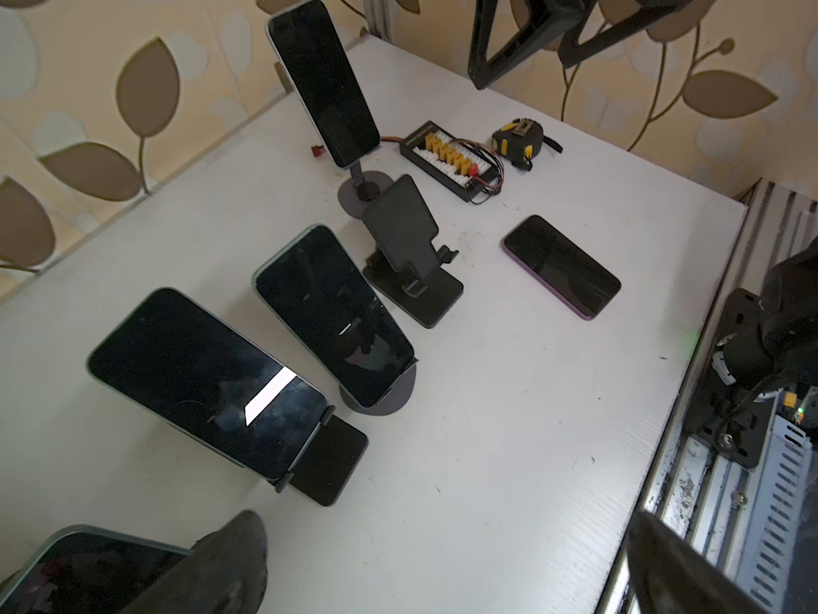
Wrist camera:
If I rotate the picture 90 degrees clockwise, is the gripper above or below the purple phone?

above

From the camera's view, is it false that the purple phone is to the left of the gripper?

yes

